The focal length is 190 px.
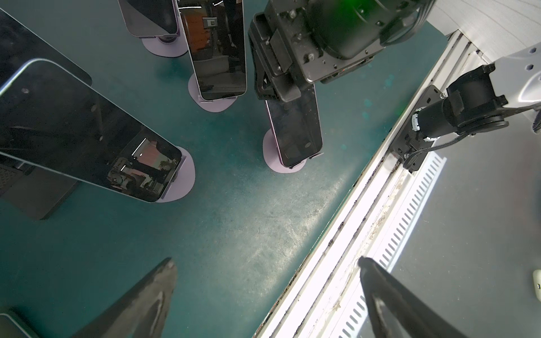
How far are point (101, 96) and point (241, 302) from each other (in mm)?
298

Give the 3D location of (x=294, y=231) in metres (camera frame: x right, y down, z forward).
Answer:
(0.045, 0.108, 0.317)

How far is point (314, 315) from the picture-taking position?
29.8 centimetres

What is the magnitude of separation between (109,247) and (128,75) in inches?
9.90

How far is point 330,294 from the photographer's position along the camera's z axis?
1.013ft

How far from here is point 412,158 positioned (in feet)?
1.222

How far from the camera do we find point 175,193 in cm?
29.3

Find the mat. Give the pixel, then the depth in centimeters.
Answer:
(234,234), 29.9 centimeters

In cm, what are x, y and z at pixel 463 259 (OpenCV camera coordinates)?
(37.9, 17.5, 36.3)

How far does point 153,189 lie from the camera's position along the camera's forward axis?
22.6cm

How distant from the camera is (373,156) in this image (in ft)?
1.231

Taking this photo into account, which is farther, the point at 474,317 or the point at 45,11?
the point at 474,317

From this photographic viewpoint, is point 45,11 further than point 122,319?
Yes

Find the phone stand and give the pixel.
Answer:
(275, 165)

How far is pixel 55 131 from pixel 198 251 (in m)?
0.212

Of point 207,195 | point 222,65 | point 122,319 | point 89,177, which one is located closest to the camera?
point 122,319

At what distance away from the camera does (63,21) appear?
0.310 meters

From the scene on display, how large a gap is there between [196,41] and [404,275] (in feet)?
1.554

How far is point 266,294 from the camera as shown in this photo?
292mm
